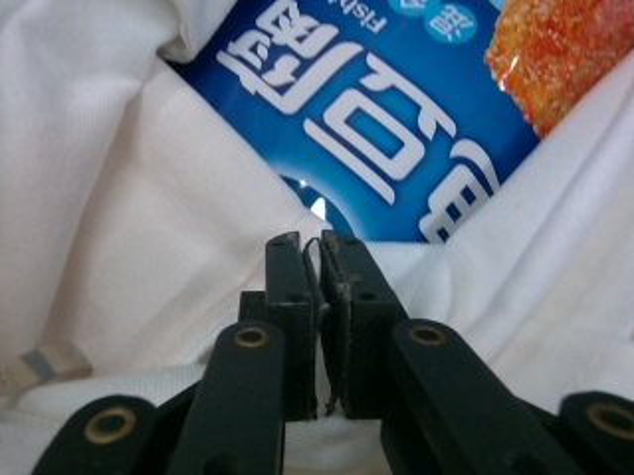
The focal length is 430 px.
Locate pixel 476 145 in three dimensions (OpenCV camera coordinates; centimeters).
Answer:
(5.0, -2.9, 14.2)

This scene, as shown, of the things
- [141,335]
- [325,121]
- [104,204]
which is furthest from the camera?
[325,121]

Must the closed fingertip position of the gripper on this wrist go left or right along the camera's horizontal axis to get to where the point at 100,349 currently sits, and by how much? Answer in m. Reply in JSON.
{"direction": "left", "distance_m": 0.051}

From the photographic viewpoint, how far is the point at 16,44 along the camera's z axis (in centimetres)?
10.3

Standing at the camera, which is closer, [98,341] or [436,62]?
[98,341]

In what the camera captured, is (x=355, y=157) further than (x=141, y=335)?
Yes

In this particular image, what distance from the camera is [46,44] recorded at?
10.7 centimetres

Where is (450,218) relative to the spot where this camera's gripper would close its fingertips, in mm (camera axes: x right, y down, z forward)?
(43, -13, 26)

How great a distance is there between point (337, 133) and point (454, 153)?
0.123 ft

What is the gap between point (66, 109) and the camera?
0.109 meters

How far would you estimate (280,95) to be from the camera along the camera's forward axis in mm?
141

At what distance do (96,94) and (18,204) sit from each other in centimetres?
4.1

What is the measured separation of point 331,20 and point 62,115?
0.302 feet

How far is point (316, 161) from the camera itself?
13.5cm

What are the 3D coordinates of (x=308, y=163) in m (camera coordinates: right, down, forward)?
(-0.003, -0.023, 0.135)

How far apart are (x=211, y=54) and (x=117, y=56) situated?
0.032 m

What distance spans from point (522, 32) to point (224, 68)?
0.099 meters

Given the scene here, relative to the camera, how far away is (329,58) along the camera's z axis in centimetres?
14.3

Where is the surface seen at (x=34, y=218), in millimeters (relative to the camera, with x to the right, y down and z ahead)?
(-69, -5, 98)

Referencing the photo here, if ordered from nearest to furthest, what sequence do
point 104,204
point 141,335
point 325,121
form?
point 141,335
point 104,204
point 325,121

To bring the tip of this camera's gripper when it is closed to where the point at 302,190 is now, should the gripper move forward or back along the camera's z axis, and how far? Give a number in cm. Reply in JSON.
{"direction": "forward", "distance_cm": 1.9}

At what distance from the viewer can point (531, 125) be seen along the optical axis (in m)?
0.149

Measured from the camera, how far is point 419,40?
0.474 feet

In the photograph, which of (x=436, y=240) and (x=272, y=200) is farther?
(x=436, y=240)

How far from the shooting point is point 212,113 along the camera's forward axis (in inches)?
5.18

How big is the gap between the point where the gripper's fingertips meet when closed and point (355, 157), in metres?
0.041
